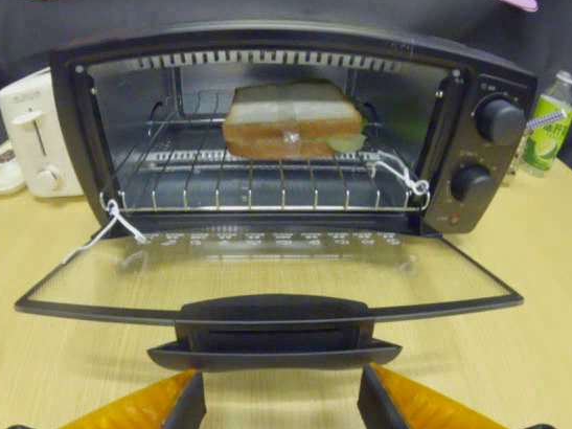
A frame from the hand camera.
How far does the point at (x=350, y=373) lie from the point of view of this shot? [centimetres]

17.6 cm

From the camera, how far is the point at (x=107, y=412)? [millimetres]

88 mm

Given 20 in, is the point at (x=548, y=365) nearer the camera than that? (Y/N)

Y

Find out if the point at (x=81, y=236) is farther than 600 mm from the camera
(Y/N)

N

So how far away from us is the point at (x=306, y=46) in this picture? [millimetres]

168 mm

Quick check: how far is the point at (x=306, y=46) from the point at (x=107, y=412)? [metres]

0.214 m

